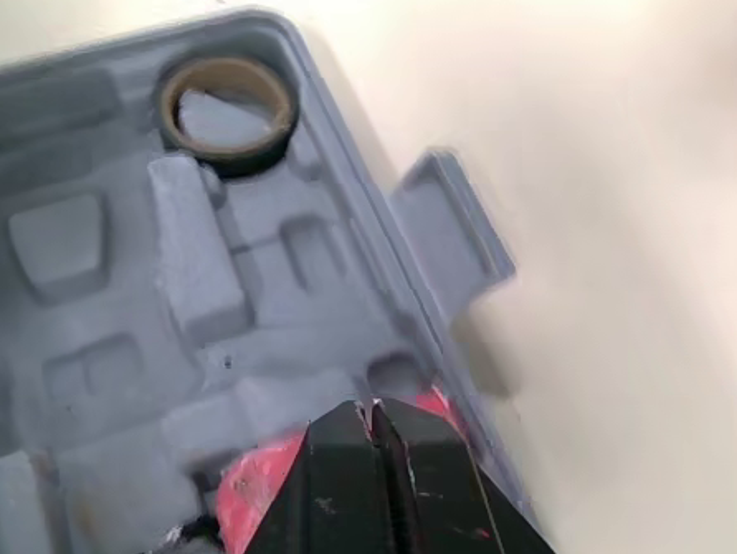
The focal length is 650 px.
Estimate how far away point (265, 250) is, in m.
0.180
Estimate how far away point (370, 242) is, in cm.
17.5
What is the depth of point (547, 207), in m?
0.198
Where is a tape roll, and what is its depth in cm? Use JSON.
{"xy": [247, 78], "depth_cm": 20.0}
